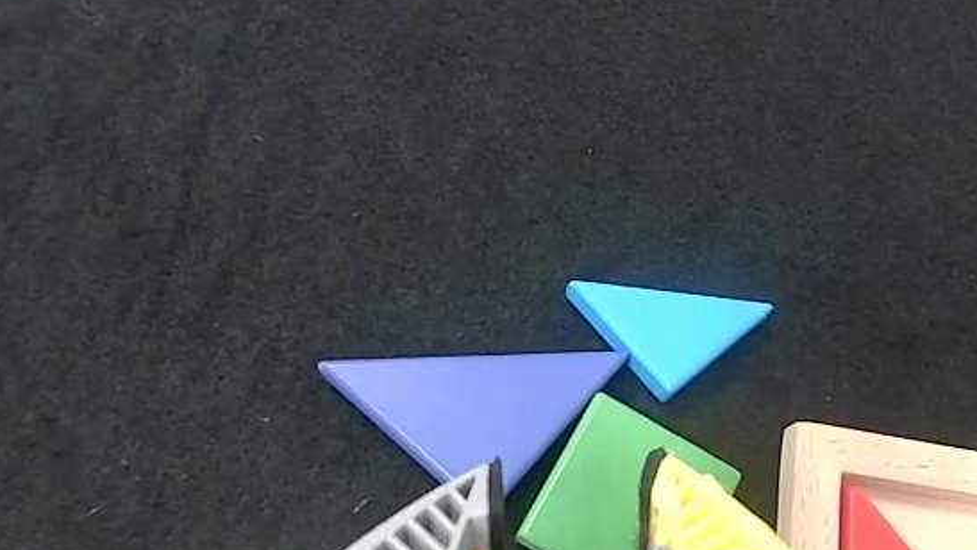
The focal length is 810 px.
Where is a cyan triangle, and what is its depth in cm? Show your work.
Location: (681, 325)
Opposite edges: (657, 396), (669, 292)
Apparent span = √((669 − 657)² + (396 − 292)²) = 105 px
Real span ≈ 2.5 cm
Depth = focal length × real span ÷ apparent span = 810 × 2.5 ÷ 105 = 19.3 cm
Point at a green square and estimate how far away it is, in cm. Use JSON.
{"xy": [608, 452], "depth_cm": 16.7}
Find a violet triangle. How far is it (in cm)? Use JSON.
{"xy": [475, 402], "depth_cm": 17.0}
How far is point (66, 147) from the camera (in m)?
0.191
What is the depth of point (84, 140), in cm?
19.2
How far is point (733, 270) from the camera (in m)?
0.196
